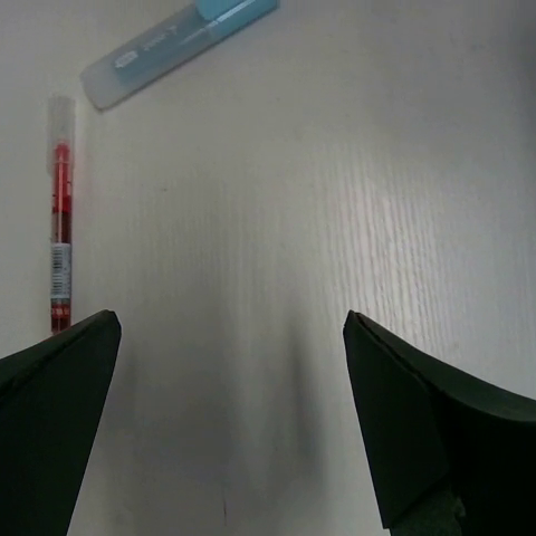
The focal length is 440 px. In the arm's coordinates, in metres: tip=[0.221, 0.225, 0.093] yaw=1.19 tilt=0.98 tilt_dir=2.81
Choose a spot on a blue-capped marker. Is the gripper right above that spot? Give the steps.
Blue-capped marker: pixel (206, 22)
Where the gripper would land: (249, 320)
Error right in the image ~ -0.022 m
Error up in the image ~ 0.155 m
Image right, in the arm's axes = (cos(yaw), sin(yaw)) = (cos(1.19), sin(1.19)) = (0.372, 0.928)
Image up, in the arm's axes = (-sin(yaw), cos(yaw)) = (-0.928, 0.372)
Move = error right * image right + error up * image up = -0.022 * (0.372, 0.928) + 0.155 * (-0.928, 0.372) = (-0.152, 0.037) m
Target = tip + move = (0.221, 0.225) + (-0.152, 0.037) = (0.069, 0.262) m
Distance to move = sqrt((-0.152)**2 + 0.037**2) = 0.156 m
Lined up (within 0.02 m)? 0.156 >= 0.02, so no
